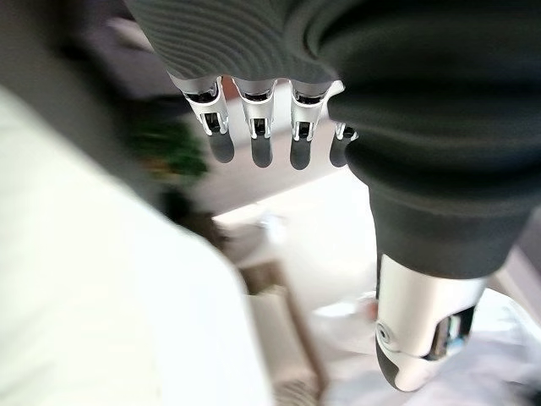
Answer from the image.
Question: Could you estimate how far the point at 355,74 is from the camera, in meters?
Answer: approximately 0.060 m

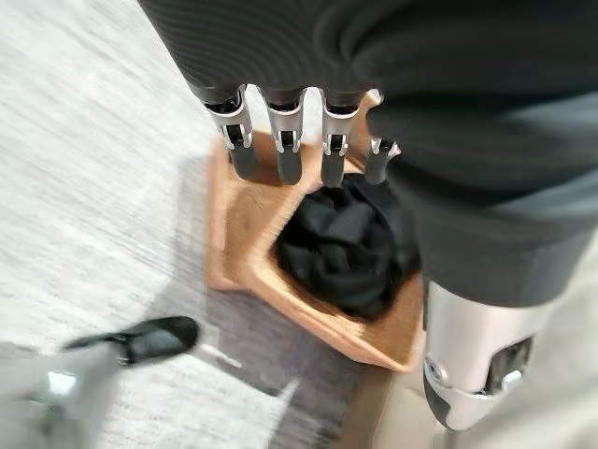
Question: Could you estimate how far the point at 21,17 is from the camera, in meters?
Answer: approximately 0.479 m

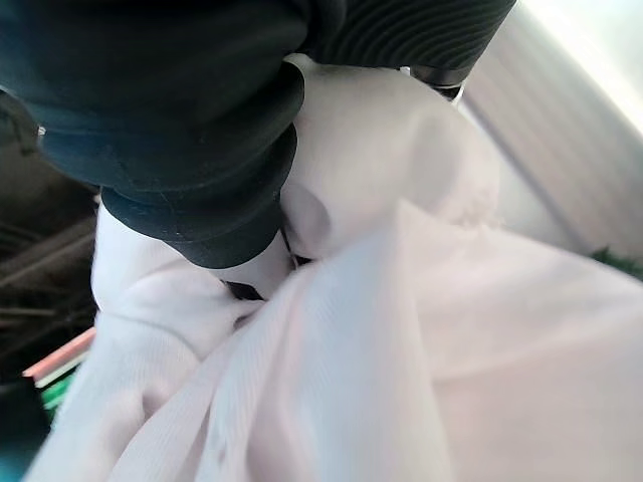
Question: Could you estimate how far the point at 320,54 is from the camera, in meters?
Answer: approximately 0.056 m

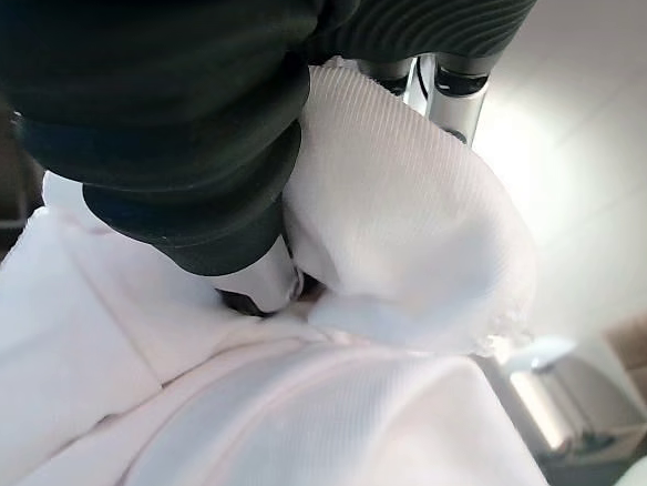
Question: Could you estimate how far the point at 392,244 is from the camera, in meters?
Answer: approximately 0.072 m

